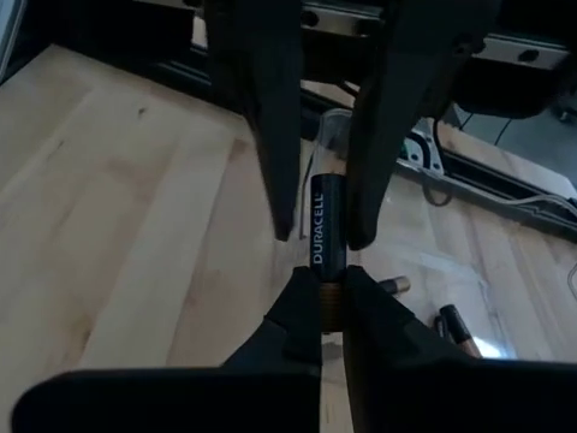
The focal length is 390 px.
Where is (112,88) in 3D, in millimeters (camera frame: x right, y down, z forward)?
(-169, -123, 371)

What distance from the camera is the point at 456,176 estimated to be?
0.499 metres

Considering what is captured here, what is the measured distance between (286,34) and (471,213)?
1.418 feet

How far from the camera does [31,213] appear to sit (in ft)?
0.847

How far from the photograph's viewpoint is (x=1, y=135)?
288 millimetres

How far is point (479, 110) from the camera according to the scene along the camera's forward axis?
0.163 metres

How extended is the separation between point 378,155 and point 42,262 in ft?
0.742

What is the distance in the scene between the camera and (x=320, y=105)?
470mm

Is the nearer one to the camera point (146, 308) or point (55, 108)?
point (146, 308)

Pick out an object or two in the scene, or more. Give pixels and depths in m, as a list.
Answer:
- dark Duracell battery (320, 232): 0.105 m

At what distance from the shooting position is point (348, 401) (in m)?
0.260

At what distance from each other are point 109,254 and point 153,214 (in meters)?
0.047

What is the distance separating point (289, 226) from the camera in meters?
0.105

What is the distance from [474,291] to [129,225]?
1.054 ft

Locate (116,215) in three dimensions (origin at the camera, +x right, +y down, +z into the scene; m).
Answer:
(-0.126, 0.000, 0.283)

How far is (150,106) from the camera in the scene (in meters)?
0.377

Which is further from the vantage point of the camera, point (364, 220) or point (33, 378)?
point (33, 378)
